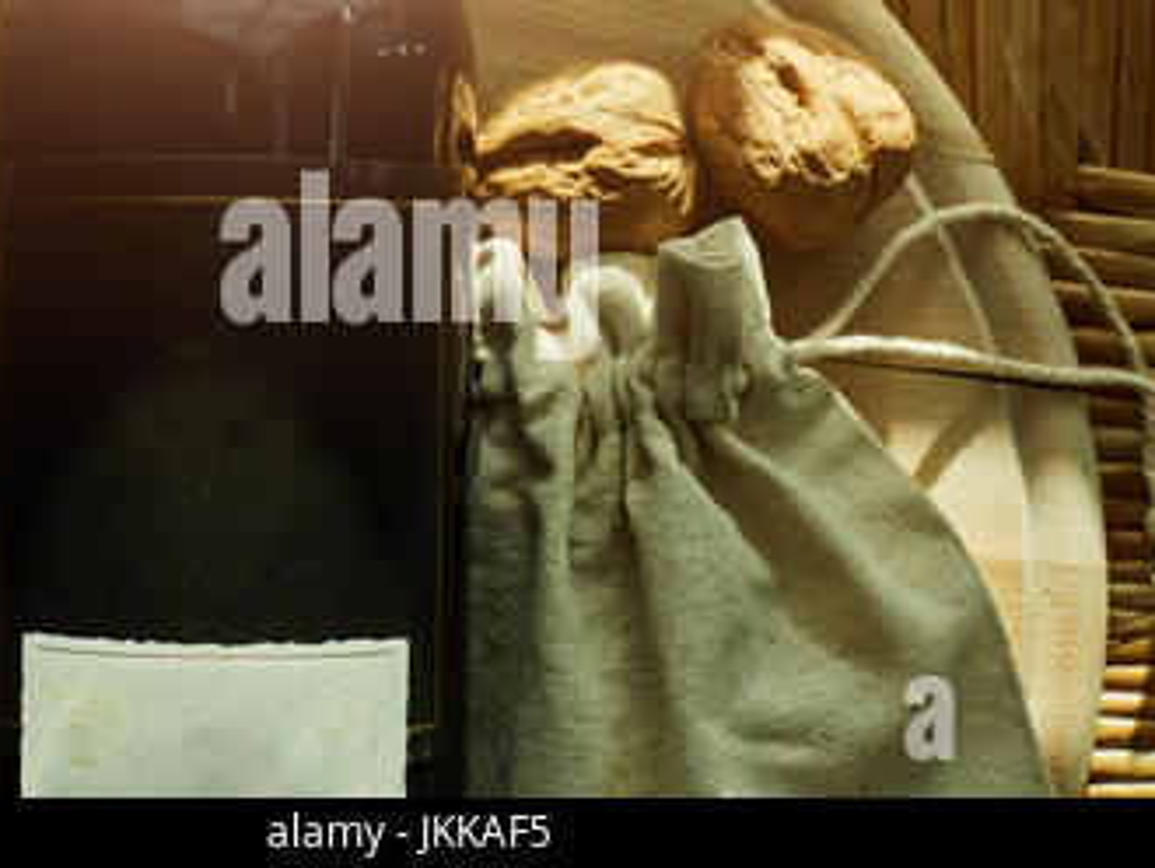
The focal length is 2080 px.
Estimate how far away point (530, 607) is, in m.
0.339
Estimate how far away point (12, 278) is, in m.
0.310
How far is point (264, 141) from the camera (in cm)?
30.0
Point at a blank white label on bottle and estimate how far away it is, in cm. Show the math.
Position in the image: (211, 719)
Endpoints: (22, 719), (404, 719)
Apparent size = 404 - 22 = 382 px
Actual size: about 5.5 cm
Distance = focal length * actual size / apparent size = 2080 * 5.5 / 382 = 29.9 cm
